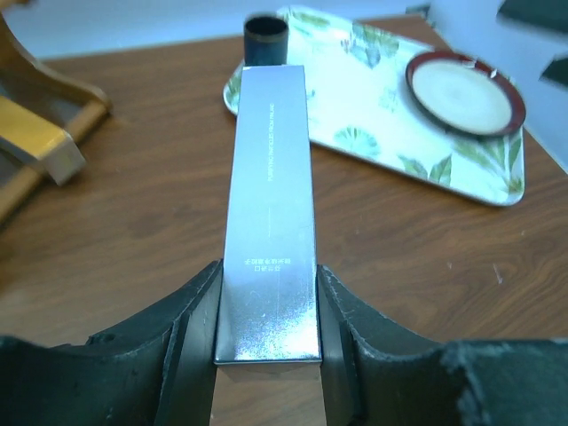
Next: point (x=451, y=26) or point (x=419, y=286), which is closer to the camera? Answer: point (x=419, y=286)
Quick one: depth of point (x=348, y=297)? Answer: 10.3 centimeters
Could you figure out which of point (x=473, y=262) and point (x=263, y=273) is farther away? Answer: point (x=473, y=262)
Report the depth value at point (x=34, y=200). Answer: 39.8 centimeters
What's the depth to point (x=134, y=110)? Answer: 48.6 centimeters
